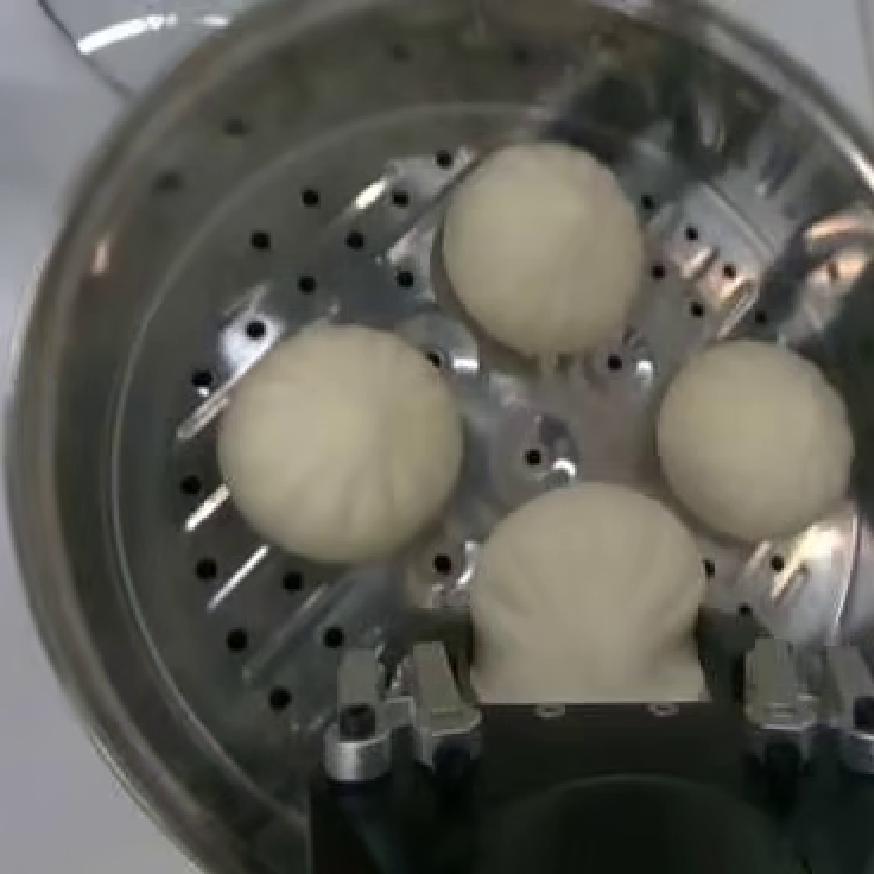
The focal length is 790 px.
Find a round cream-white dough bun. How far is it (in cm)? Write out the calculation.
Position in the image: (343, 419)
Edge pixels: (257, 530), (425, 362)
Size in the image = √((425 − 257)² + (530 − 362)²) = 238 px
Physical size ≈ 7.2 cm
Distance from the camera = focal length × physical size ÷ size in the image = 790 × 7.2 ÷ 238 = 23.9 cm
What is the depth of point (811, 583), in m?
0.30
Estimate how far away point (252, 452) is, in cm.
22.7
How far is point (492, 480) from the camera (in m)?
0.28
